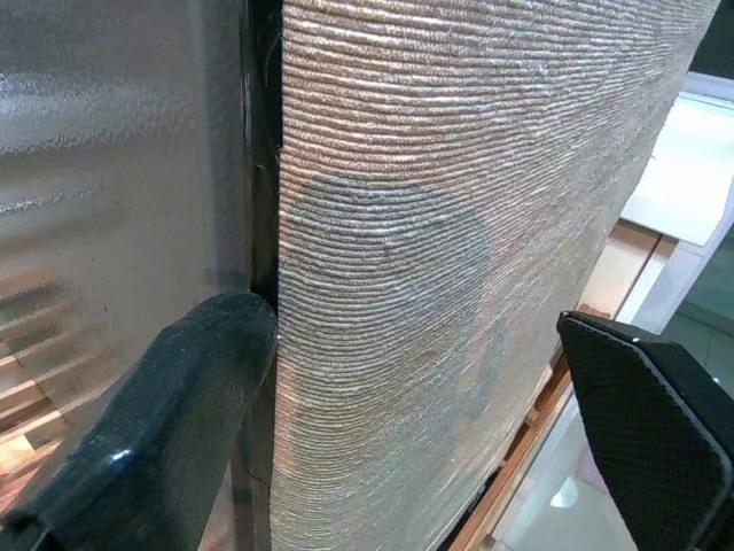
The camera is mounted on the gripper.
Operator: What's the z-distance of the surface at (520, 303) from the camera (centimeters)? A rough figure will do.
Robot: 18 centimeters.
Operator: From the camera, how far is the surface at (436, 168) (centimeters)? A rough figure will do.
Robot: 9 centimeters.
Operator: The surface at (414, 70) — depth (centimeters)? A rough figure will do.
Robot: 7 centimeters.
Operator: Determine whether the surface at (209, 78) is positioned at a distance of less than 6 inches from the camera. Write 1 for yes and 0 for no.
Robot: 1
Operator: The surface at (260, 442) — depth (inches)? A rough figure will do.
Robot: 5 inches.
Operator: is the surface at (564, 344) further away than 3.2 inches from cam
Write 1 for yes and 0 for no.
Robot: 1
